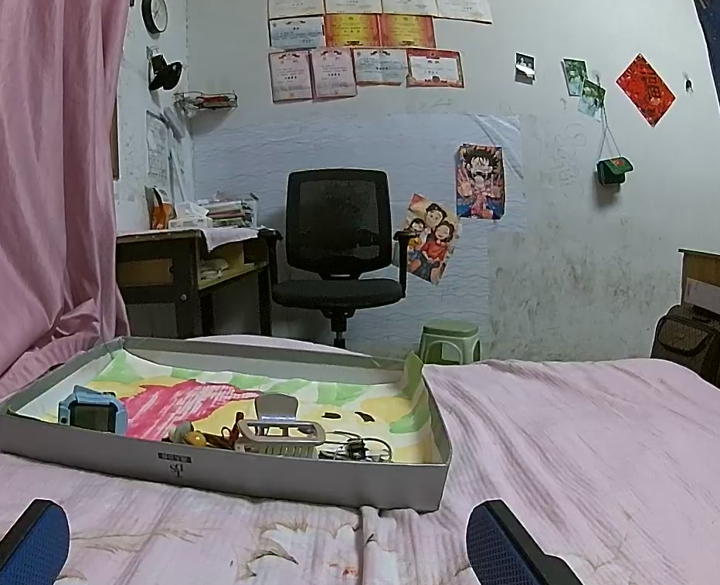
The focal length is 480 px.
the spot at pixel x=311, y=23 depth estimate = 7.1 ft.
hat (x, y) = Hat not visible.
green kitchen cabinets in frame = False.
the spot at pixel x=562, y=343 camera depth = 7.7 ft.
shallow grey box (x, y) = x=214, y=466
